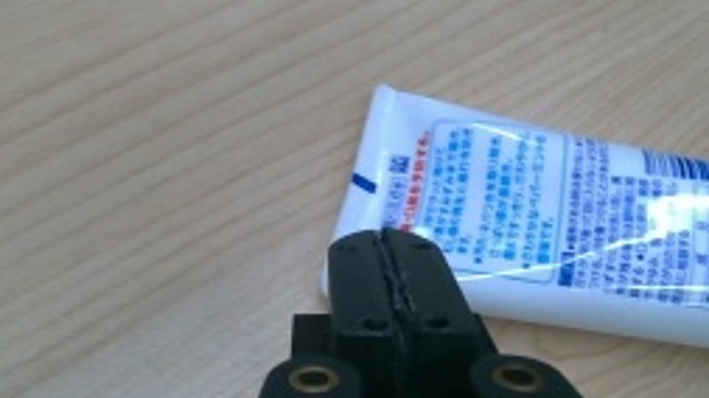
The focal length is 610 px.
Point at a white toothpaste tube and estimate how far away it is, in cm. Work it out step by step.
Pixel: (612, 239)
Opposite edges: (615, 331), (651, 152)
Size in pixels = √((651 - 615)² + (331 - 152)²) = 183 px
Real size ≈ 4.4 cm
Depth = focal length · real size / size in pixels = 610 · 4.4 / 183 = 14.7 cm
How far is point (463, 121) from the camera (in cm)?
15.2
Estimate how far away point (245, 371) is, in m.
0.138
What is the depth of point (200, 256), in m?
0.149
